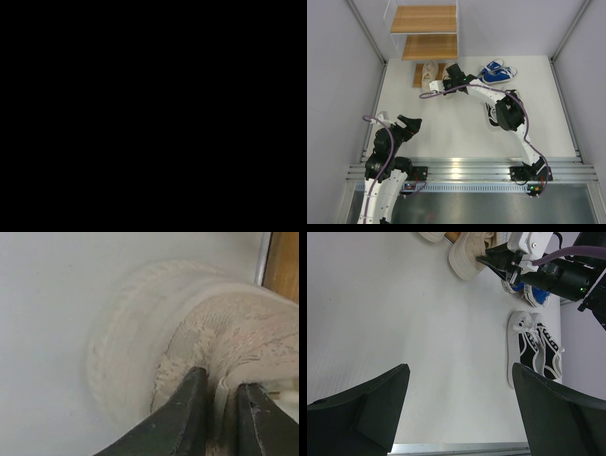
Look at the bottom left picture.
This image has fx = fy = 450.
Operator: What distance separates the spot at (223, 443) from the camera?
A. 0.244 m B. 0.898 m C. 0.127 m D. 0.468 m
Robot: C
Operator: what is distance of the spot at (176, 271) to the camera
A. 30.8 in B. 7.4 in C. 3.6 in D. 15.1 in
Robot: B
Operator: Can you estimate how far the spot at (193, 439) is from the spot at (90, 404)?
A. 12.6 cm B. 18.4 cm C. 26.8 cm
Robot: A
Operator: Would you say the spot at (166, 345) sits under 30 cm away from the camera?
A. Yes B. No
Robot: A
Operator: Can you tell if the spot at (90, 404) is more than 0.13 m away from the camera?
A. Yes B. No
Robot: A
